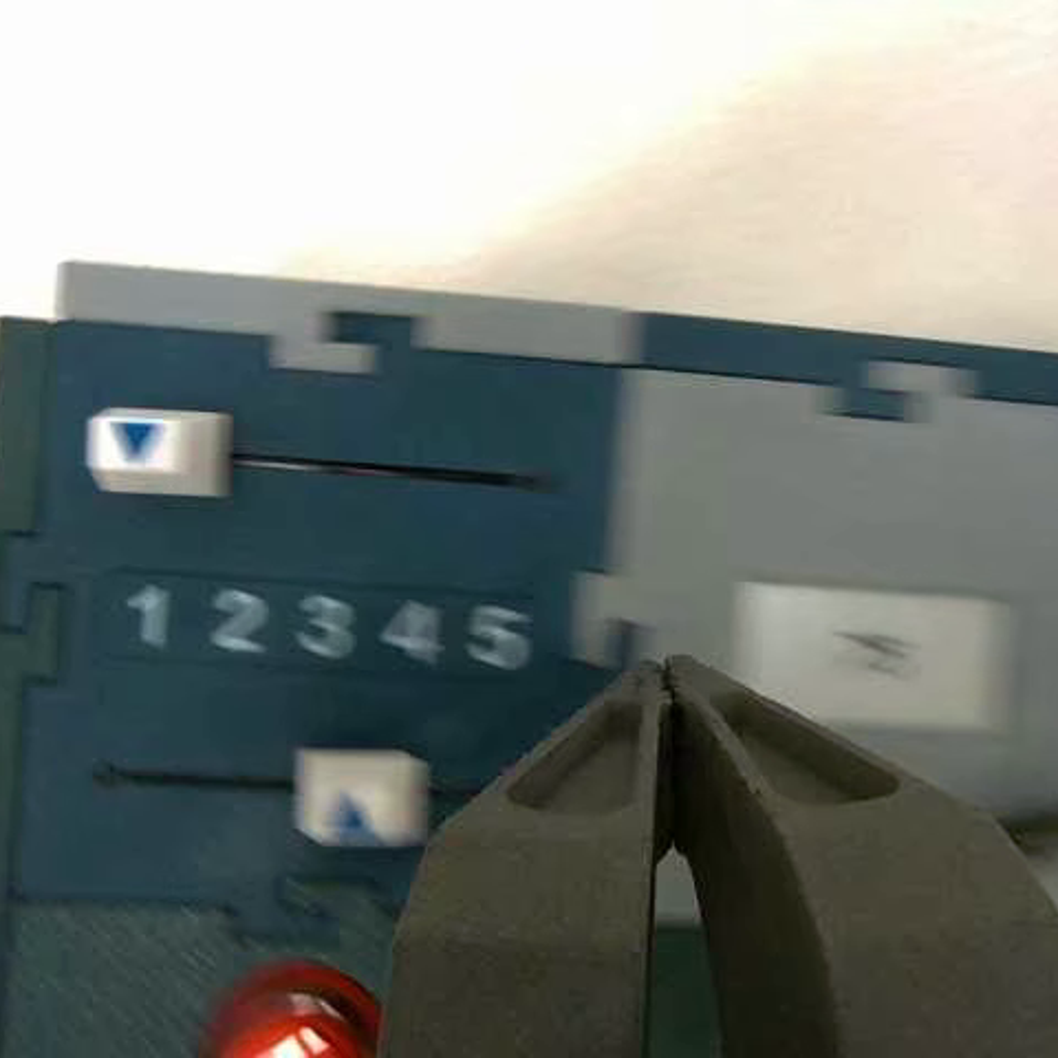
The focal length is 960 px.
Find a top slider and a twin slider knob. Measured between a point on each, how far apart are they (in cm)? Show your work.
Top slider: pixel (159, 448), depth ≈ 15.3 cm
Twin slider knob: pixel (362, 799), depth ≈ 15.6 cm
Offset across the image ≈ 6.5 cm
Depth offset = 15.6 − 15.3 = 0.3 cm
Total distance = √(offset across the image² + depth offset²) = √(6.5² + 0.3²) = 6.5 cm
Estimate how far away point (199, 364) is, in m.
0.163
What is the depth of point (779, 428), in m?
0.173
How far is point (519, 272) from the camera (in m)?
0.255
